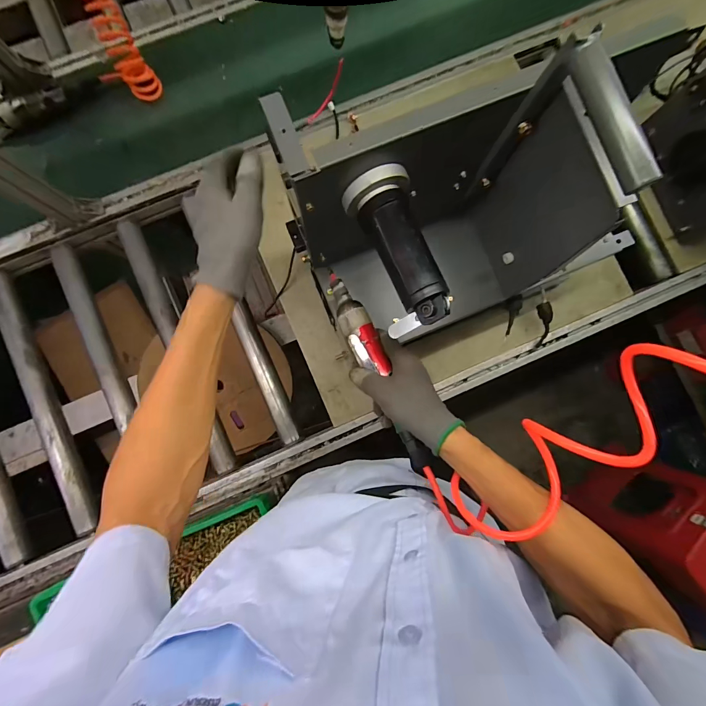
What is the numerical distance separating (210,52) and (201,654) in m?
1.05

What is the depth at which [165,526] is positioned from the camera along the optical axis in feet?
1.08

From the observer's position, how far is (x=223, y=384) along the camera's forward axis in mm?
932

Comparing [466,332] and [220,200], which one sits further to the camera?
[466,332]

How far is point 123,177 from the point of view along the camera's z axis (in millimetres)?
829

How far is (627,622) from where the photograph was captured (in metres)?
0.30

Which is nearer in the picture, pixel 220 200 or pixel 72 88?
pixel 220 200

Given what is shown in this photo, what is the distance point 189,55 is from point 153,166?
0.25 metres

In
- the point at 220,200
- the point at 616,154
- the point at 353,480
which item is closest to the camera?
the point at 616,154

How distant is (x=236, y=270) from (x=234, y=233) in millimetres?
35

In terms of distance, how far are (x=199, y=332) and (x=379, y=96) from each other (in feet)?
2.50

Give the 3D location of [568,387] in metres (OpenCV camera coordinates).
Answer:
(0.955, 0.152, 1.561)

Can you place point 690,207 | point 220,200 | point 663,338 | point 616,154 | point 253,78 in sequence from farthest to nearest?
point 663,338 > point 253,78 > point 690,207 > point 220,200 > point 616,154

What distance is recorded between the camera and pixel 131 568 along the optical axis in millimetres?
263

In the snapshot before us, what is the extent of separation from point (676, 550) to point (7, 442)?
1.89 m

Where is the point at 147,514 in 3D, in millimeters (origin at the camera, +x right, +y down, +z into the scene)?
(-186, 146, 319)

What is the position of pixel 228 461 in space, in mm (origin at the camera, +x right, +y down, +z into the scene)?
(-261, 227, 735)

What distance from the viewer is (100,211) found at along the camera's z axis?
0.76 meters

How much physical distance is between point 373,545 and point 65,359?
4.433 feet

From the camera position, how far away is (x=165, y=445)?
0.34 m

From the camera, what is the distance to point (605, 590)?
1.042ft

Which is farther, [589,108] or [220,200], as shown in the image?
[220,200]

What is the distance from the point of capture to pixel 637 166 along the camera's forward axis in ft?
0.91
